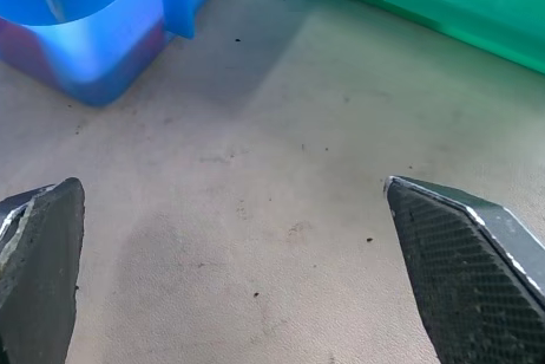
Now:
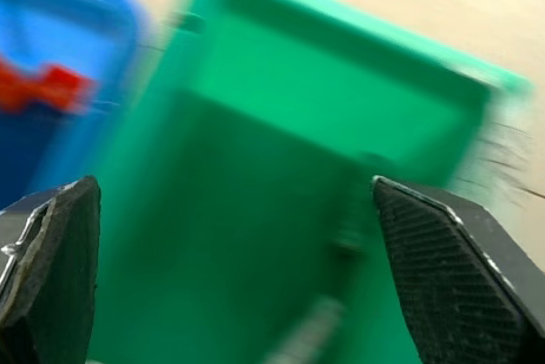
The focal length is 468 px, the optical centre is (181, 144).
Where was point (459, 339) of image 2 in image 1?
on the gripper
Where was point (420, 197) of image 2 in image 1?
on the gripper
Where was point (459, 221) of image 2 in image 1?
on the gripper
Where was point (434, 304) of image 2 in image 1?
on the gripper
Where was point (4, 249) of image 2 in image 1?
on the gripper
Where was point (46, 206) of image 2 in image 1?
on the gripper
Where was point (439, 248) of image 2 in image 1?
on the gripper
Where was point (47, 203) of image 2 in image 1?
on the gripper
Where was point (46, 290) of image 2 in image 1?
on the gripper
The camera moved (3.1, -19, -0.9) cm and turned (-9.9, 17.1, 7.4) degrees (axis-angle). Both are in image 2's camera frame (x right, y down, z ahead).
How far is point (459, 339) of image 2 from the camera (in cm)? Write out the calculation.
Match in image 1: it moves with the camera, so can't triangulate
Depth ≈ 6.8 cm
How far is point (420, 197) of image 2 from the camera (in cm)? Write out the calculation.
Match in image 1: it moves with the camera, so can't triangulate
Depth ≈ 8.0 cm
